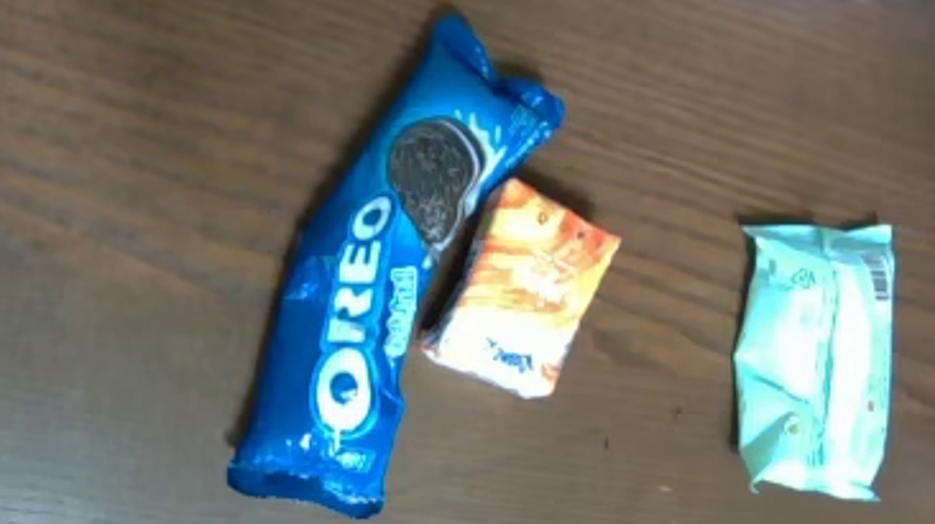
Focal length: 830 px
From end to end, how long is the mint-green packet at (813, 341)?
11.6 cm.
In the real world, how wide is the mint-green packet at (813, 341)?
6.8 cm.
open gripper how much for the orange packet at (540, 254)?
4.9 cm.
